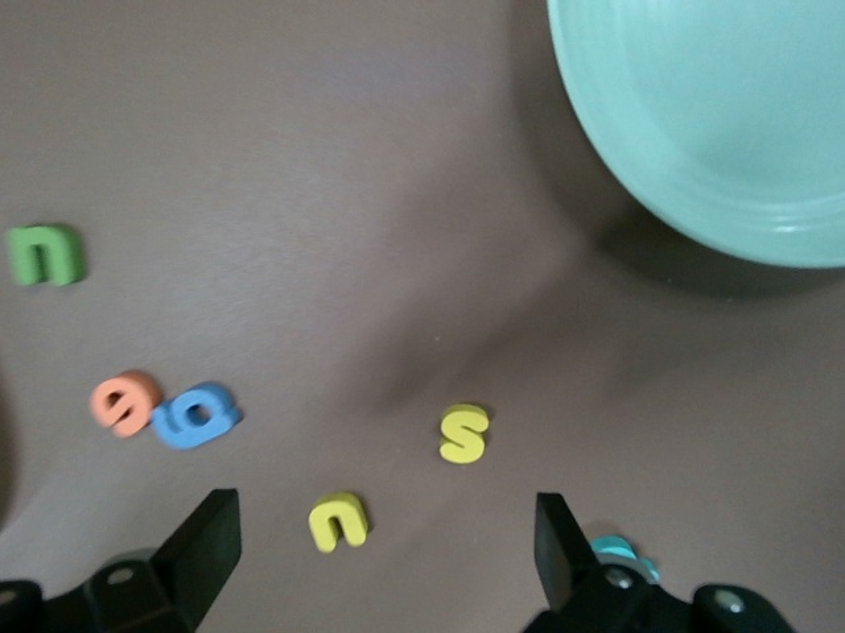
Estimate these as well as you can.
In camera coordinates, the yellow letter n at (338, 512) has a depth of 230 mm.
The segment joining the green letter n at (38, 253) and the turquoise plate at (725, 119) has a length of 277 mm.
